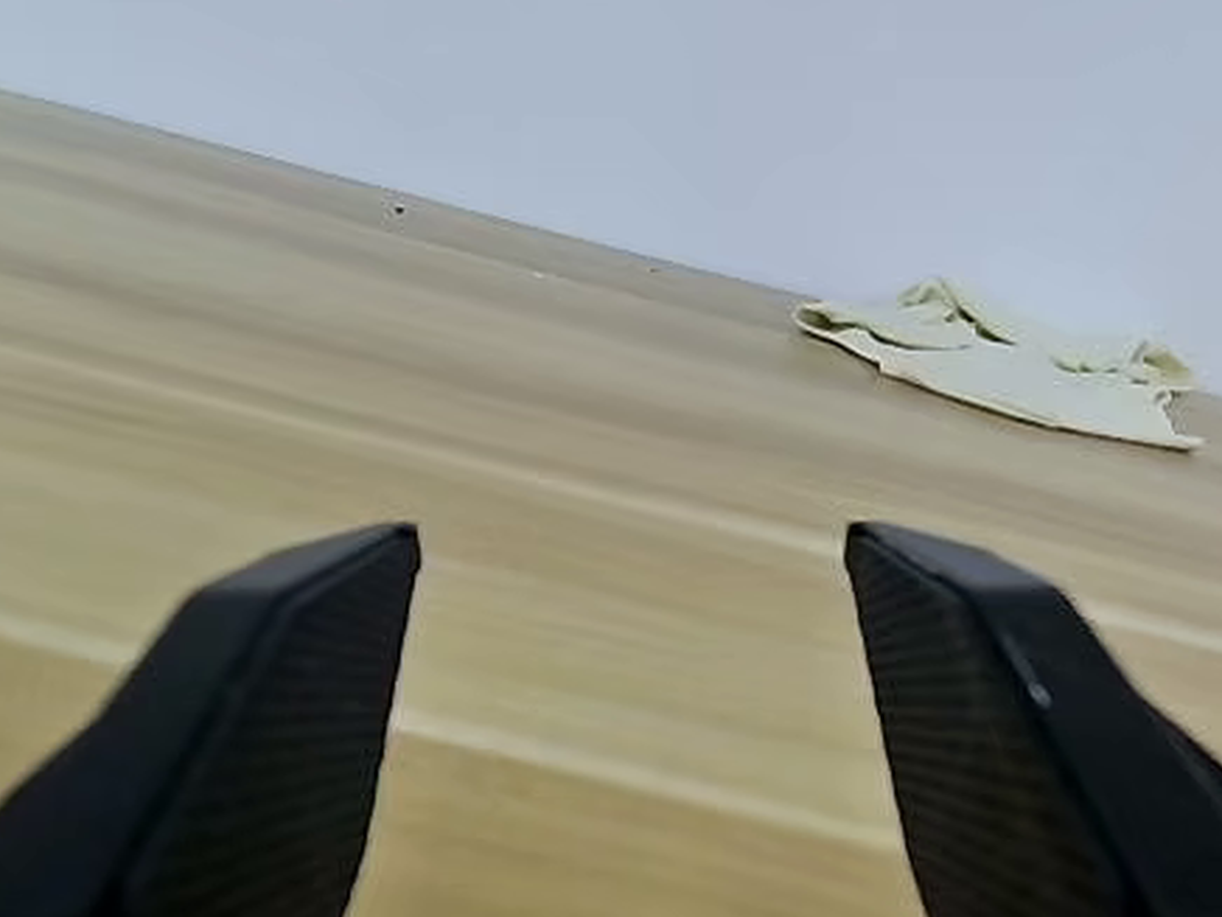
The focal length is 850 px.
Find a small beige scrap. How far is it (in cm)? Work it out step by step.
Pixel: (940, 337)
Endpoints: (823, 303), (1167, 404)
Apparent size = sqrt((1167 - 823)^2 + (404 - 303)^2) = 359 px
Actual size: about 21.5 cm
Distance from the camera = focal length * actual size / apparent size = 850 * 21.5 / 359 = 50.9 cm
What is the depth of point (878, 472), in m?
0.348
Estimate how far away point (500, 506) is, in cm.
25.1
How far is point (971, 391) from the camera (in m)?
0.473
